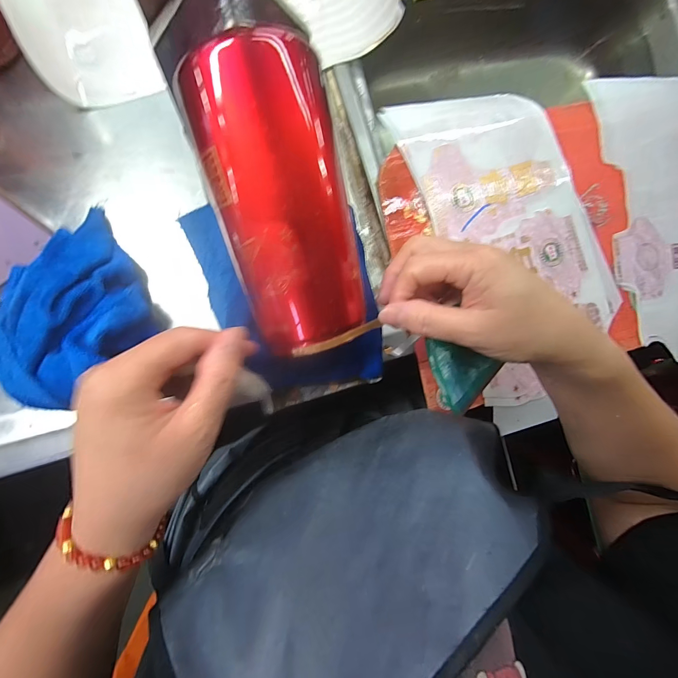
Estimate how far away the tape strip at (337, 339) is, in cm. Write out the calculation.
Endpoints: (292, 356), (381, 324)
Real span: about 6.2 cm
Span in pixels = sqrt((381 - 292)^2 + (356 - 324)^2) = 95 px
Focal length: about 320 px
Depth = focal length * real span / span in pixels = 320 * 6.2 / 95 = 20.9 cm
